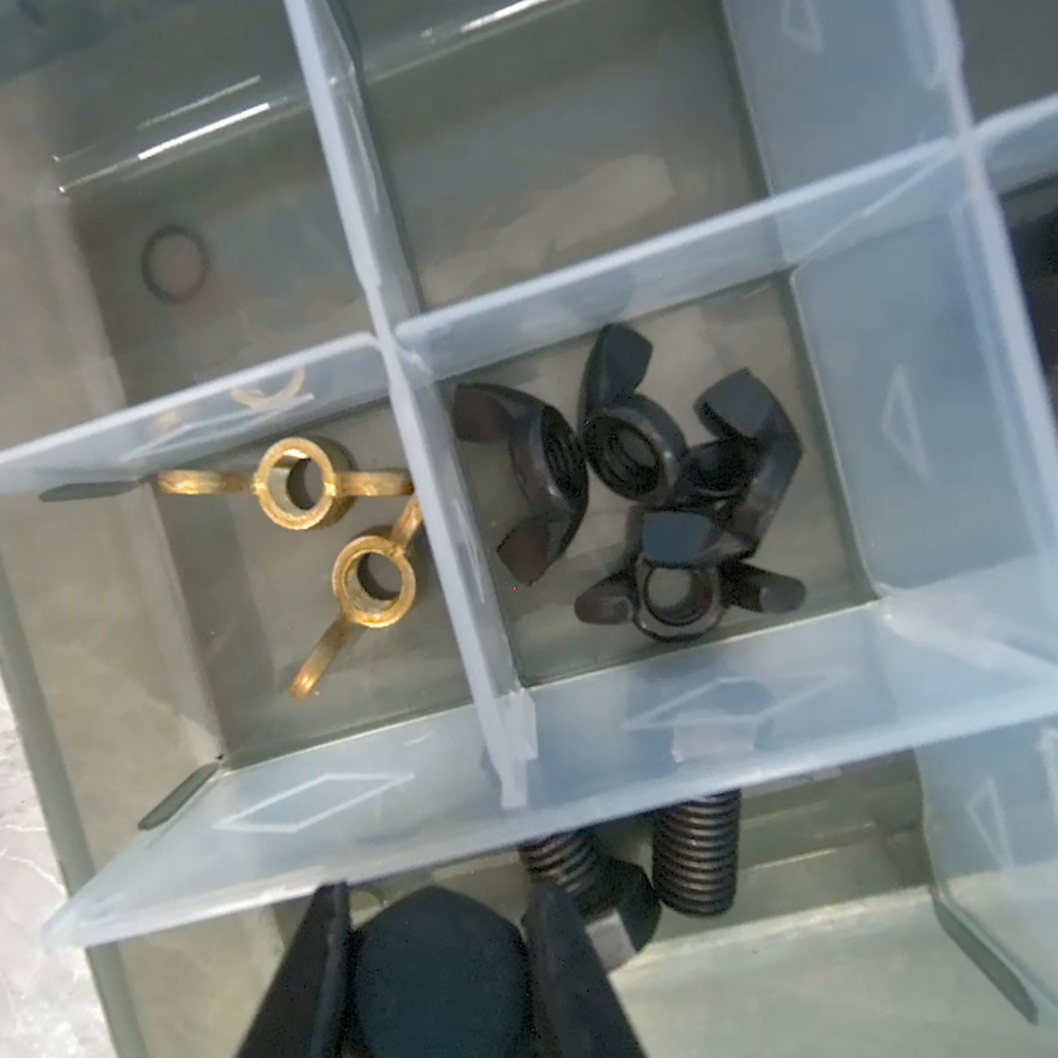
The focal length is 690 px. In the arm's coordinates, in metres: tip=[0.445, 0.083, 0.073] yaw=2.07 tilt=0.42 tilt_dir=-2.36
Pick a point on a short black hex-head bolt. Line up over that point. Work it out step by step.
Short black hex-head bolt: at (439, 995)
Spot straight below the gripper: (448, 925)
Gap right in the image ≈ 0.001 m
Gap up in the image ≈ 0.004 m
Image right, in the arm's axes = (cos(yaw), sin(yaw)) = (cos(2.07), sin(2.07)) = (-0.479, 0.878)
Image up, in the arm's axes = (-sin(yaw), cos(yaw)) = (-0.878, -0.479)
Move = gap right · image right + gap up · image up = 0.001 · (-0.479, 0.878) + 0.004 · (-0.878, -0.479) = (-0.004, -0.001) m
New position = tip + move = (0.445, 0.083) + (-0.004, -0.001) = (0.441, 0.082) m
Distance to move = √((-0.004)² + (-0.001)²) = 0.004 m
Lined up already (within 0.02 m)? 0.004 < 0.02, so yes
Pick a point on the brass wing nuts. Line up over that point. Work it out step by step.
Brass wing nuts: at (271, 506)
Spot straight below the gripper: (448, 925)
Gap right in the image ≈ -0.042 m
Gap up in the image ≈ 0.052 m
Image right, in the arm's axes = (cos(yaw), sin(yaw)) = (cos(2.07), sin(2.07)) = (-0.479, 0.878)
Image up, in the arm's axes = (-sin(yaw), cos(yaw)) = (-0.878, -0.479)
Move = gap right · image right + gap up · image up = -0.042 · (-0.479, 0.878) + 0.052 · (-0.878, -0.479) = (-0.026, -0.062) m
New position = tip + move = (0.445, 0.083) + (-0.026, -0.062) = (0.419, 0.021) m
Distance to move = √((-0.026)² + (-0.062)²) = 0.067 m
Lined up already (within 0.02 m)? 0.067 ≥ 0.02, so no
